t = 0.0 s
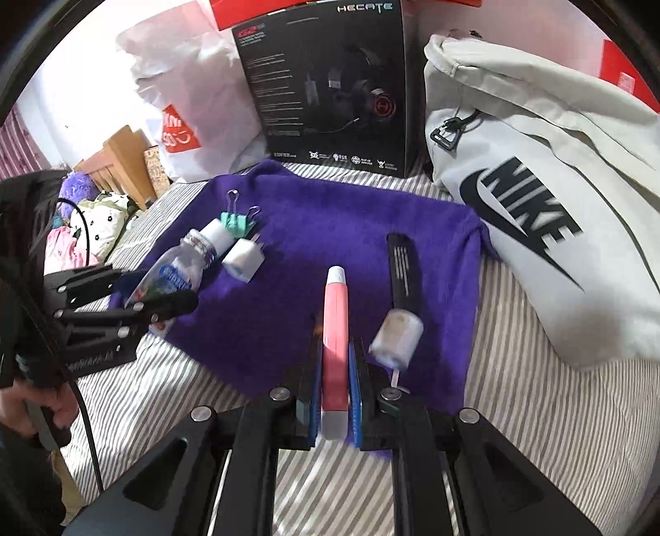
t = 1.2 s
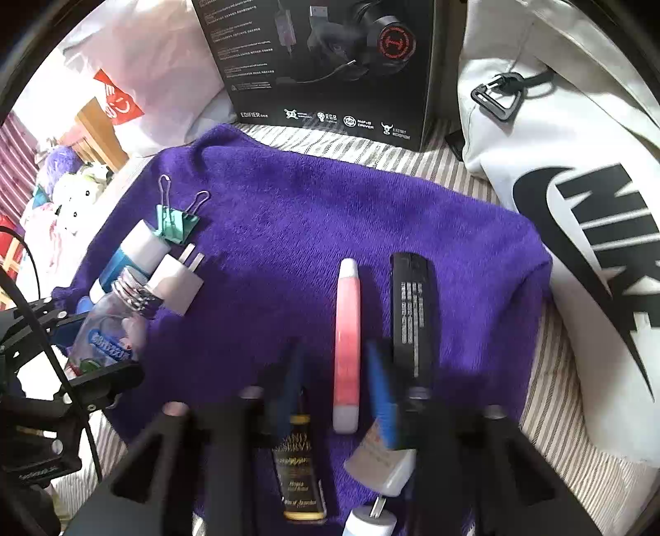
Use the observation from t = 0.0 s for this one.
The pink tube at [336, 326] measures 11 mm across.
